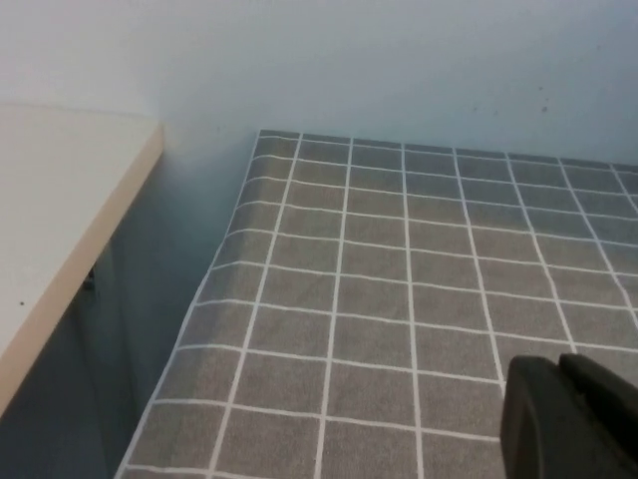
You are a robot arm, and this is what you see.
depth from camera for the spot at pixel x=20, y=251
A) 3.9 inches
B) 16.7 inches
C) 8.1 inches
B) 16.7 inches
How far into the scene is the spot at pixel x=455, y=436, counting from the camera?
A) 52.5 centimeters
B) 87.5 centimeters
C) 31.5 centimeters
C) 31.5 centimeters
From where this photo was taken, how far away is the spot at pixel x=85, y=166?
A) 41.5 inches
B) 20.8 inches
B) 20.8 inches
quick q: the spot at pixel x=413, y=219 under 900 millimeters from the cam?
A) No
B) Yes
B) Yes
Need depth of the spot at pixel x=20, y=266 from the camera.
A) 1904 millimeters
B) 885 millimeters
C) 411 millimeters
C) 411 millimeters
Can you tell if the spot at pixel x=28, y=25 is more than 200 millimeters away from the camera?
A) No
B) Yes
B) Yes
